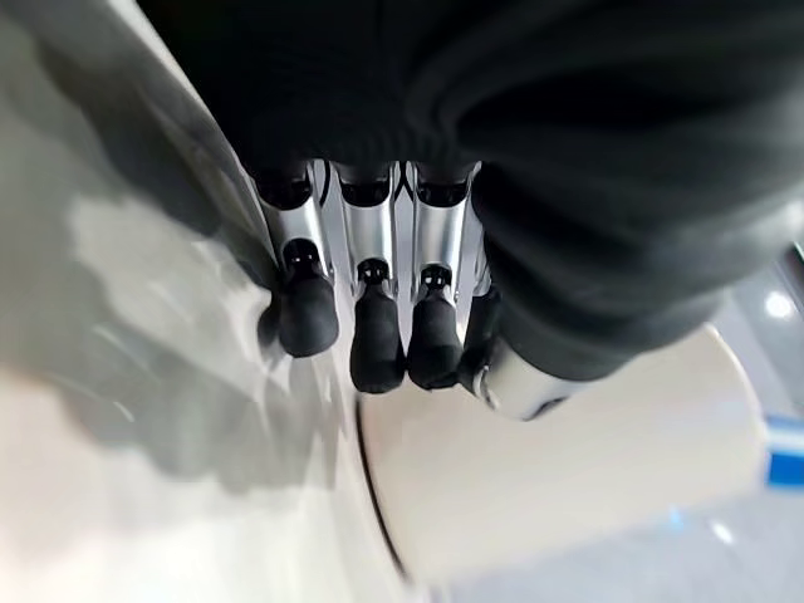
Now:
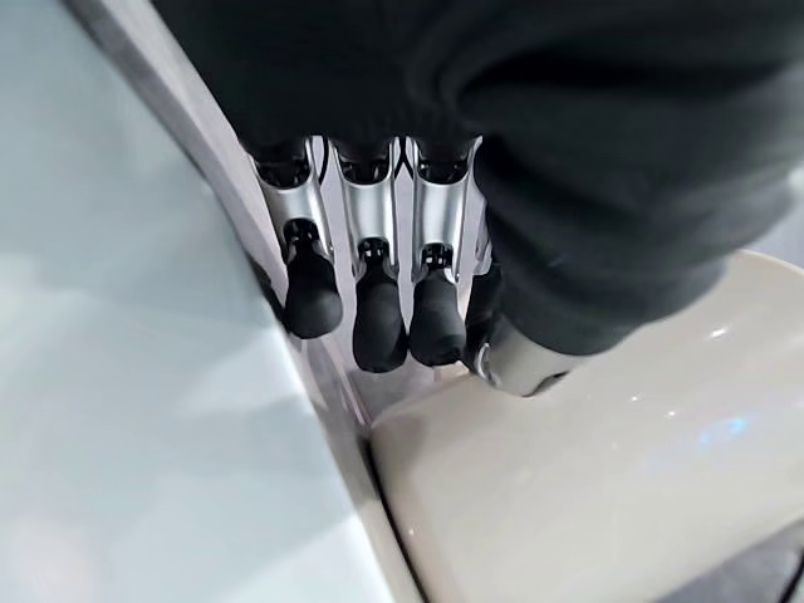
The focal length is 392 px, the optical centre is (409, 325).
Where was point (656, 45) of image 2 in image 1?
on the gripper
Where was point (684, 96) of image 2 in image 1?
on the gripper
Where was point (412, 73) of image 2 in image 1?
on the gripper
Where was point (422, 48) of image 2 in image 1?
on the gripper
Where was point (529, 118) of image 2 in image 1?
on the gripper
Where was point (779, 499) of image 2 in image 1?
out of view
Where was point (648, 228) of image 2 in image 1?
on the gripper
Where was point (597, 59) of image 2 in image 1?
on the gripper
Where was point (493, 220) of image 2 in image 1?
on the gripper
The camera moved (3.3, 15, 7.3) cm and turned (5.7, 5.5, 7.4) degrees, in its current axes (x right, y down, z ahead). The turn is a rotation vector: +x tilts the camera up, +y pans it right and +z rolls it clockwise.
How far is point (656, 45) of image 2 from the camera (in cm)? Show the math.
In image 1: it moves with the camera, so can't triangulate
Estimated depth ≈ 4.4 cm
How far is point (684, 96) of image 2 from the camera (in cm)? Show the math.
In image 1: it moves with the camera, so can't triangulate
Estimated depth ≈ 4.5 cm
